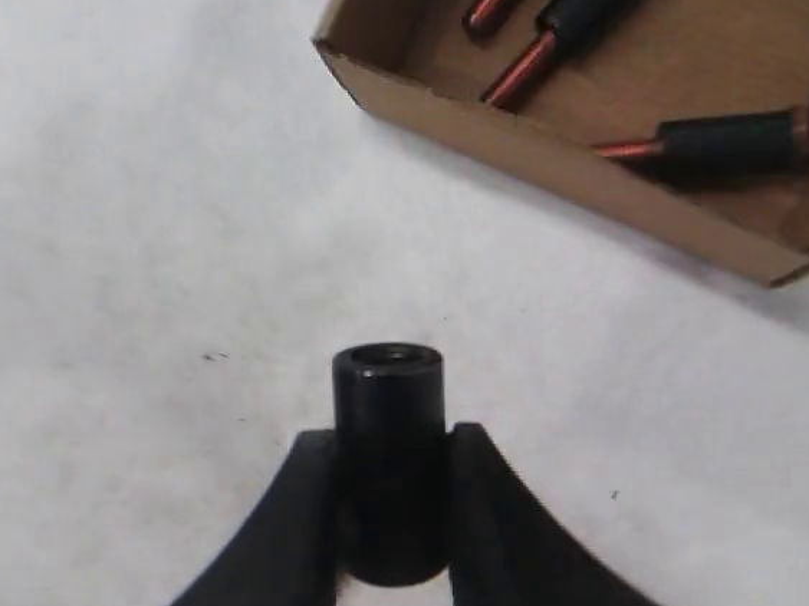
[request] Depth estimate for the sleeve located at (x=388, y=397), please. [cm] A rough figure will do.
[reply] Roughly 10 cm from the viewpoint.
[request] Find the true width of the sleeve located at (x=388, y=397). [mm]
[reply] Somewhere near 15 mm.
